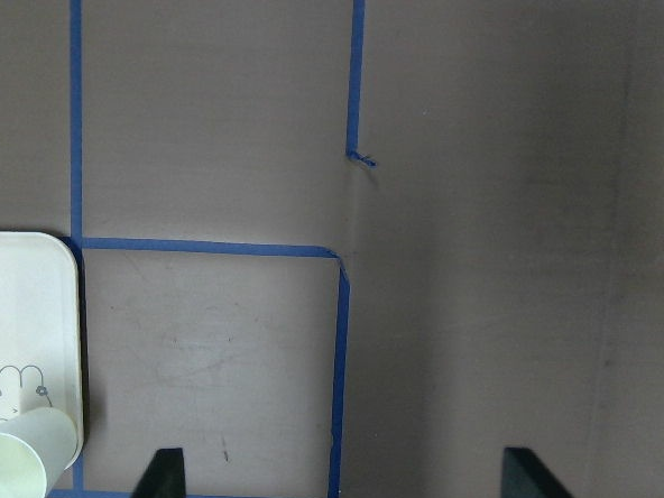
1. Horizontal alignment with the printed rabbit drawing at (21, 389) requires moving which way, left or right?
Left
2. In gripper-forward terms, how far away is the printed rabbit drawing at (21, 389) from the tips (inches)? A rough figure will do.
12in
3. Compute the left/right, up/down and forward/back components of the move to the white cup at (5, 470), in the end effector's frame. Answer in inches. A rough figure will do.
11in left, 6in down, 11in forward
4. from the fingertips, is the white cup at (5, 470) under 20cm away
Nope
